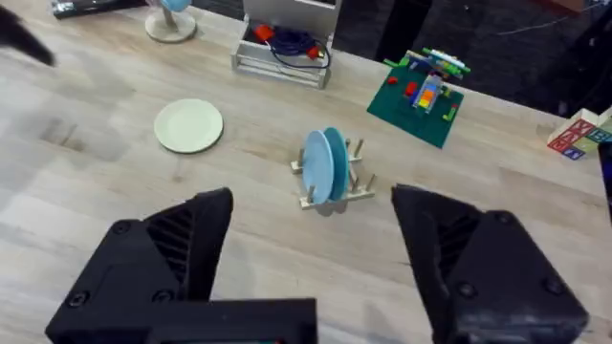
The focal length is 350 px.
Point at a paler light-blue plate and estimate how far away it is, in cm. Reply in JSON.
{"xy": [317, 163], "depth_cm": 52.9}
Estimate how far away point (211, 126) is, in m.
0.62
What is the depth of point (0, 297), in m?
0.45
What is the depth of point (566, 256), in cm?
58.6
